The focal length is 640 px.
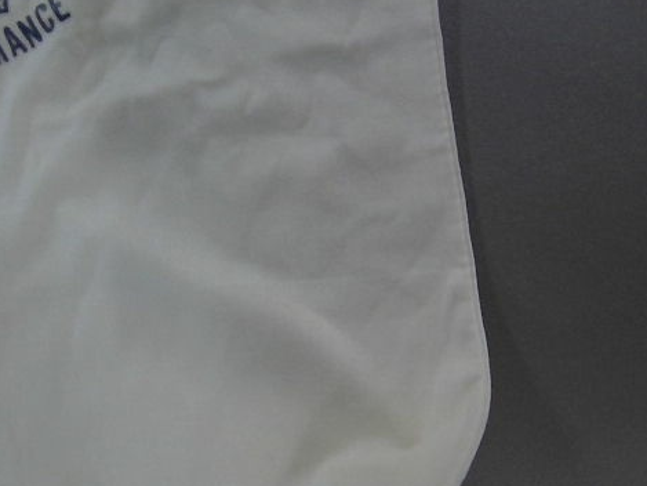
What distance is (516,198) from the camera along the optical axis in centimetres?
21.0

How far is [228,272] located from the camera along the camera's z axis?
22.4cm

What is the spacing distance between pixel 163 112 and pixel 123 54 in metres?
0.024

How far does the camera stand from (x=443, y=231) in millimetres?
211

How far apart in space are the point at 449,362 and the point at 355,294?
0.039 meters

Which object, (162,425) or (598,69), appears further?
(162,425)

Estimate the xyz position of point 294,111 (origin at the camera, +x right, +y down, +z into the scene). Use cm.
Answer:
(-1.0, -4.4, 21.8)

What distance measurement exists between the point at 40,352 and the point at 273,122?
0.117m

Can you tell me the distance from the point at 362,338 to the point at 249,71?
98mm

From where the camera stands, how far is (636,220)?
8.02 inches

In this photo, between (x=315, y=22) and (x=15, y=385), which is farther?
(x=15, y=385)

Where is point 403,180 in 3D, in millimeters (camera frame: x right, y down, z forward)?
(27, -21, 213)

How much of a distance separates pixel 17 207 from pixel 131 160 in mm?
46

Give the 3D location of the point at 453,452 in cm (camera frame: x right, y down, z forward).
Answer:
(4.3, 7.0, 20.7)

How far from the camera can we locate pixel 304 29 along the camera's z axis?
0.217 meters

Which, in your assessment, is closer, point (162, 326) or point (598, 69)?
point (598, 69)

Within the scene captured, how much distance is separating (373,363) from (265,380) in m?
0.038

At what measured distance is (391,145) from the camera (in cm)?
21.4

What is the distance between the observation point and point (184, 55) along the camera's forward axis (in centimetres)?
22.4

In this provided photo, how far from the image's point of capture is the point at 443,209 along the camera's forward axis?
0.211m

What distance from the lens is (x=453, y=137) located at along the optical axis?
0.690ft
